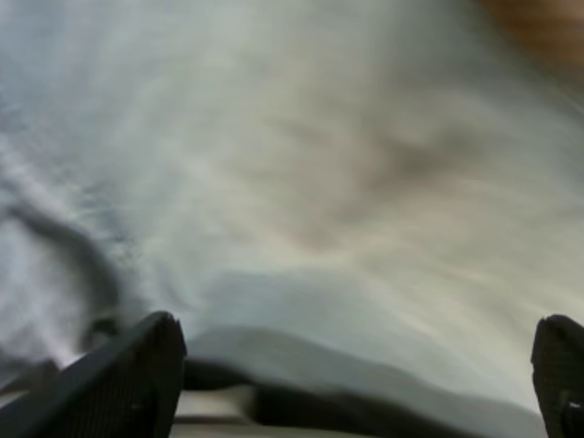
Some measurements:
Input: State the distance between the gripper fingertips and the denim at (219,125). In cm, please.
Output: Around 14.8 cm, I'd say.
